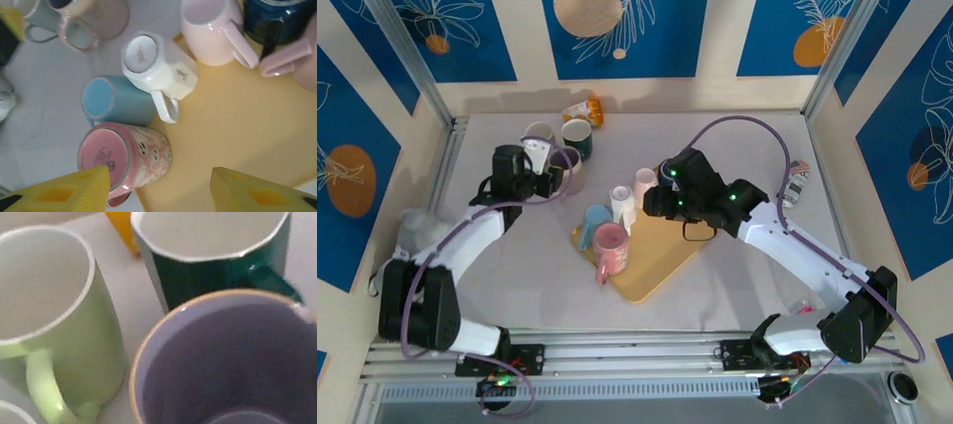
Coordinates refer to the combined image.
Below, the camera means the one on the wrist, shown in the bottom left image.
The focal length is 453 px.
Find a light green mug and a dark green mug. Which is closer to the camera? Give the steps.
Light green mug: pixel (32, 316), depth ≈ 27.7 cm
Dark green mug: pixel (211, 217), depth ≈ 24.7 cm
Compare the depths: 24.7 < 27.7
Answer: dark green mug
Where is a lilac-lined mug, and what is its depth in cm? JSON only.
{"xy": [238, 402], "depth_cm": 27.5}
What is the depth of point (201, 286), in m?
0.227
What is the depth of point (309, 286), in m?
0.345
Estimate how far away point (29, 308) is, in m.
0.272
